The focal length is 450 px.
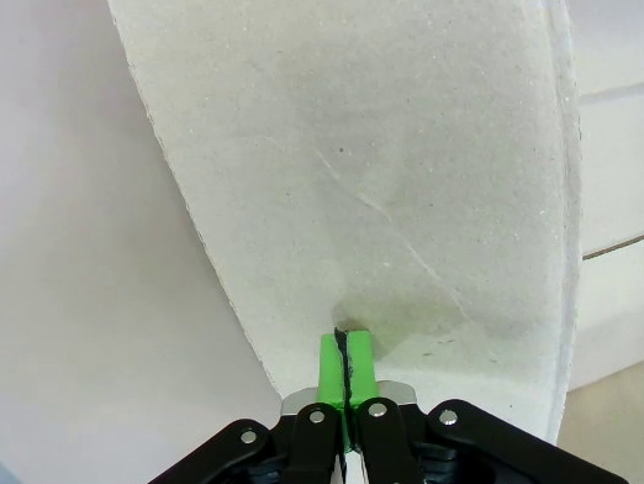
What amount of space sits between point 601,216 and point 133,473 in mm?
404

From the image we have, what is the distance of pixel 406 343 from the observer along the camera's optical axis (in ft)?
0.46

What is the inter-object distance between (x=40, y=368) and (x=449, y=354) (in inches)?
10.98

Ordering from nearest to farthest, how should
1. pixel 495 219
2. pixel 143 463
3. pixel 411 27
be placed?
pixel 411 27
pixel 495 219
pixel 143 463

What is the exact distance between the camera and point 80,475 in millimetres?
343

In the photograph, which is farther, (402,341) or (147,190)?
(147,190)

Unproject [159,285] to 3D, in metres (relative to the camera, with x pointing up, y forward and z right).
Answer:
(-0.024, 0.229, -0.087)

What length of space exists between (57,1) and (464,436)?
0.22 meters

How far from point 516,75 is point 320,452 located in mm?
92

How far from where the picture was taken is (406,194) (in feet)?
0.37

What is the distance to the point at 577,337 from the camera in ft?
0.84

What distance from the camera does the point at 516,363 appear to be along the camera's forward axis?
0.442 ft

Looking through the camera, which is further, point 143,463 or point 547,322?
point 143,463

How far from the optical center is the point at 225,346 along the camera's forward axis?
25.1 centimetres

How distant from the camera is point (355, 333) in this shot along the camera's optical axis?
13.8 cm

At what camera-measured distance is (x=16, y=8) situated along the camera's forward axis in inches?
5.95

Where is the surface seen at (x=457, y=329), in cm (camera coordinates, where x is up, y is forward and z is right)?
(-2.7, 13.3, 4.2)

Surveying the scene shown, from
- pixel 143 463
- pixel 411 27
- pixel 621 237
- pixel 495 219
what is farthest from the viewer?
pixel 143 463

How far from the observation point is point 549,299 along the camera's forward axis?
0.12m

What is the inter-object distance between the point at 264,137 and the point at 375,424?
0.08 m

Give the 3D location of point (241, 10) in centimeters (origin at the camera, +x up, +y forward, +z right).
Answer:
(5.4, 9.4, -1.9)

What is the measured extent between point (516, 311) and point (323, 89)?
0.274 feet

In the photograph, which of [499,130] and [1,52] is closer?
[499,130]
